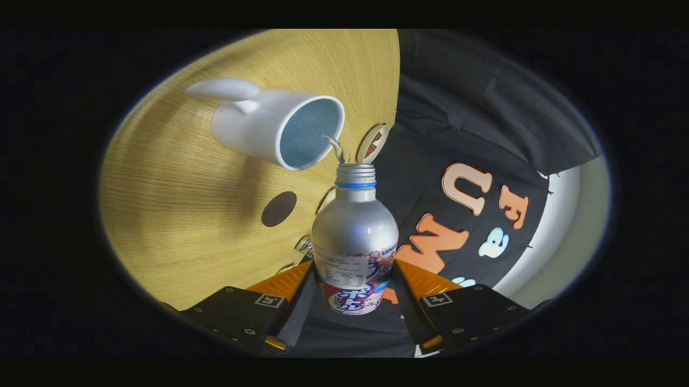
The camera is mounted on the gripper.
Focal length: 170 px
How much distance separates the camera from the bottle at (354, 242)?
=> Looks like 10.5 cm.
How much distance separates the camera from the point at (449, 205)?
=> Looks like 68.3 cm.
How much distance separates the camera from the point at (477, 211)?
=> Looks like 64.7 cm.
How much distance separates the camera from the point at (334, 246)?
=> Looks like 10.8 cm.
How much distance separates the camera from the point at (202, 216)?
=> Looks like 14.4 cm.
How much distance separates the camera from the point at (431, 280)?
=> Looks like 9.8 cm.
